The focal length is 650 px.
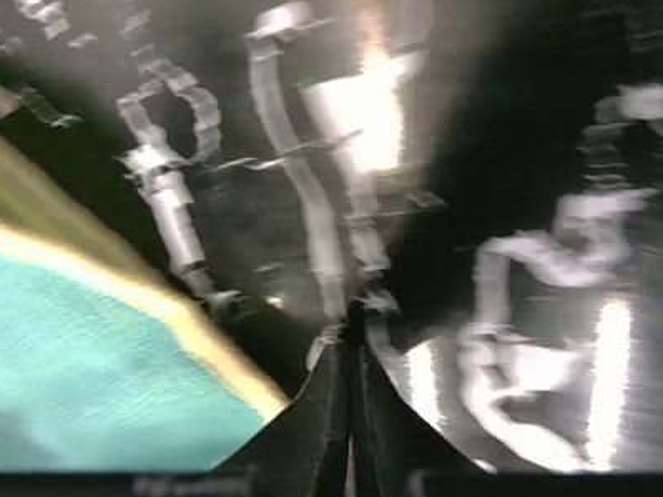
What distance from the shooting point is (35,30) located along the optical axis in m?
0.12

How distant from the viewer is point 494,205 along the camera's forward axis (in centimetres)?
11.1

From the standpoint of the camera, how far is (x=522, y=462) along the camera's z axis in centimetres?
15.2

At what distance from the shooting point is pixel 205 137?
0.12 meters

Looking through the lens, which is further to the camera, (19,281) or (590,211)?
(19,281)

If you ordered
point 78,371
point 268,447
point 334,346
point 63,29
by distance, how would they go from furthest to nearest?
point 78,371 → point 334,346 → point 63,29 → point 268,447

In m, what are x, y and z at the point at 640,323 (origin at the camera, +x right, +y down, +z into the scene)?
(0.056, 0.014, 0.114)

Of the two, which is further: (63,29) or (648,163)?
(63,29)

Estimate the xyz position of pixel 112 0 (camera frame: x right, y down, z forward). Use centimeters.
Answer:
(-3.7, -4.2, 11.4)

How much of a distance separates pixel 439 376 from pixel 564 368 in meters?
0.03

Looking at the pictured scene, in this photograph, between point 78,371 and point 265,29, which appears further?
point 78,371

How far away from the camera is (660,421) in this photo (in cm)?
12.8

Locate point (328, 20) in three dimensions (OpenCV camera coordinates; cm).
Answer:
(0.0, -3.5, 10.1)

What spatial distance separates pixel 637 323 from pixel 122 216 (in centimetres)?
11.0

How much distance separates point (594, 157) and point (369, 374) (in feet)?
0.18

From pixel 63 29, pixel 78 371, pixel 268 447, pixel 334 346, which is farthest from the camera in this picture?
pixel 78 371

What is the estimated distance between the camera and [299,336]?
0.499ft

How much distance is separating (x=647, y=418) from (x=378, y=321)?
2.31 inches

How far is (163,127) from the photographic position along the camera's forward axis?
0.13 meters

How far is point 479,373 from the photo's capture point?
0.14 meters

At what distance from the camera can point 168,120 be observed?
126 mm

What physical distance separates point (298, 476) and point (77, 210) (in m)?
0.10
